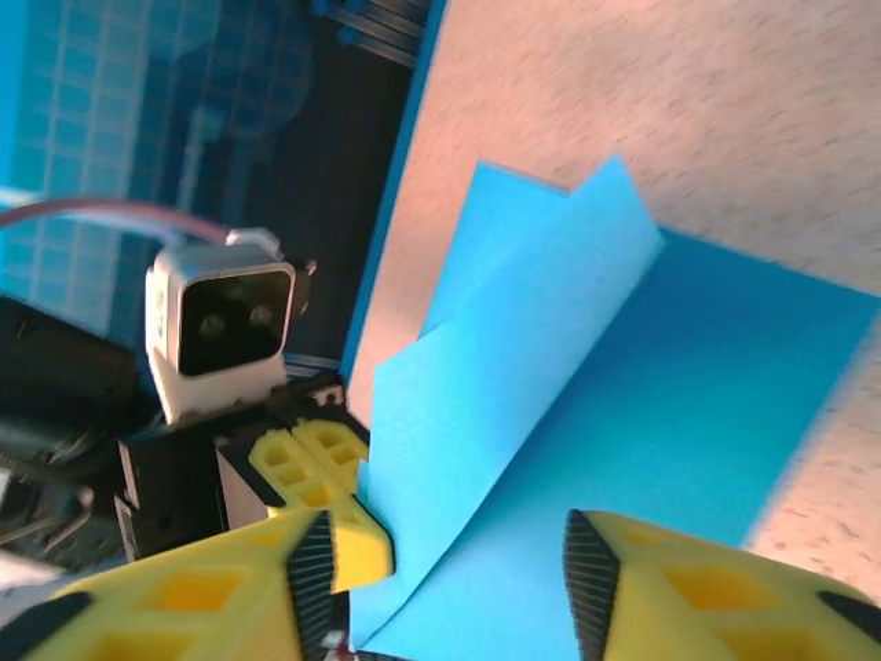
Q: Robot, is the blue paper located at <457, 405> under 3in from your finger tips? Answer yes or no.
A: yes
